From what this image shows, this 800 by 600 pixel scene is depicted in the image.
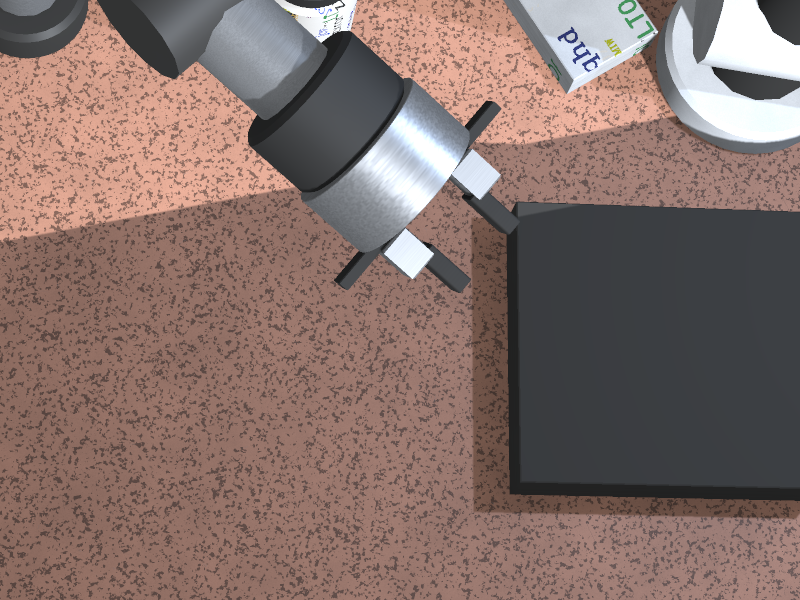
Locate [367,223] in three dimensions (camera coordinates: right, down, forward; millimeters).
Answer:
(-16, -37, 1042)

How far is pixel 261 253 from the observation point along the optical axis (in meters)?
1.409

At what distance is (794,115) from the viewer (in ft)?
4.716

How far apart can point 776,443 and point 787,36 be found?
0.831ft

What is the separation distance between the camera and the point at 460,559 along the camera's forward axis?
137.0 centimetres

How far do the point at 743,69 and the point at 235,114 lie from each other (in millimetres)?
330

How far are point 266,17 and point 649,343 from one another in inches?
17.49

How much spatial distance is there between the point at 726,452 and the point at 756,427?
26mm

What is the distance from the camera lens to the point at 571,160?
1.450 meters

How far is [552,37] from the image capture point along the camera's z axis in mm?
1443

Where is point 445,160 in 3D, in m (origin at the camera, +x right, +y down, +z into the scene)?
(0.022, -0.066, 1.038)

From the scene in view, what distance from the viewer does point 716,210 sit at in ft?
4.610

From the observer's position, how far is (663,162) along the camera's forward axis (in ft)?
4.778

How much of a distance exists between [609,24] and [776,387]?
10.54 inches

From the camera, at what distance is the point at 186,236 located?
1407 millimetres

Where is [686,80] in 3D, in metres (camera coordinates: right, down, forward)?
(0.189, -0.144, 1.436)

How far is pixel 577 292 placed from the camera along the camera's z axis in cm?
138.0

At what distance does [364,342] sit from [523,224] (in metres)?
0.127
